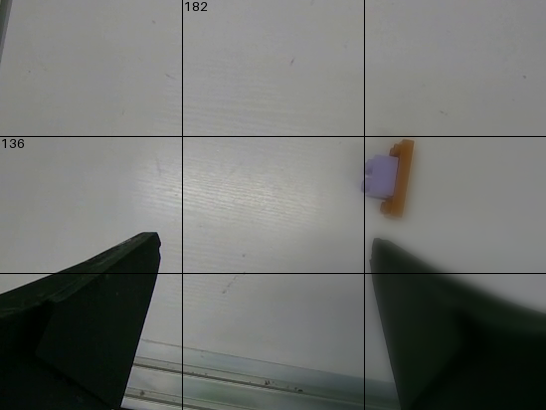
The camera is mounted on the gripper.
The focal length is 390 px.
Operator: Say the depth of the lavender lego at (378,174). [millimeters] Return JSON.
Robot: {"result_mm": 314}
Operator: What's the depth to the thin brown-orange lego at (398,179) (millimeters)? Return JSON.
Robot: {"result_mm": 312}
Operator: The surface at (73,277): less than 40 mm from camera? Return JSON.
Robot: {"result": false}
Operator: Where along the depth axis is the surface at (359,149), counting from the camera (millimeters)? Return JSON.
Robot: {"result_mm": 347}
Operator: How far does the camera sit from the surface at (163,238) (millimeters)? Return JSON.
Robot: {"result_mm": 359}
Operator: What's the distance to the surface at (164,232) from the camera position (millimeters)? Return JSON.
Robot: {"result_mm": 359}
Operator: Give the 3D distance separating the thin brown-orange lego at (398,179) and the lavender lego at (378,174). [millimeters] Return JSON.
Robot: {"result_mm": 16}
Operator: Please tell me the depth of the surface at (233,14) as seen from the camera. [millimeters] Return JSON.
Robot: {"result_mm": 366}
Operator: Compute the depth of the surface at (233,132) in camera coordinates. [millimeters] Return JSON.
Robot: {"result_mm": 359}
